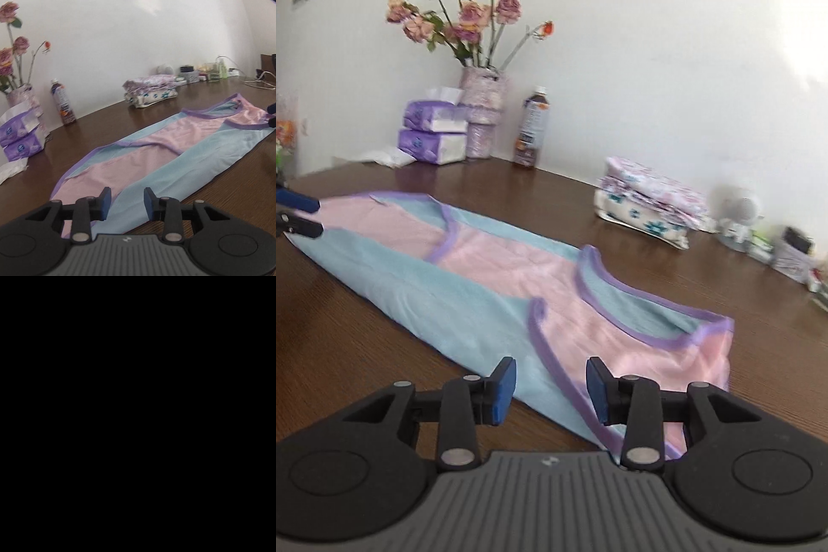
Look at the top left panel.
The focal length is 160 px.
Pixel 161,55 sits 0.777 m from the camera.
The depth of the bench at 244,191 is 0.164 m.
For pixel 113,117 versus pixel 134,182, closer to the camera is pixel 134,182.
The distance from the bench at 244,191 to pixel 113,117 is 0.453 m.
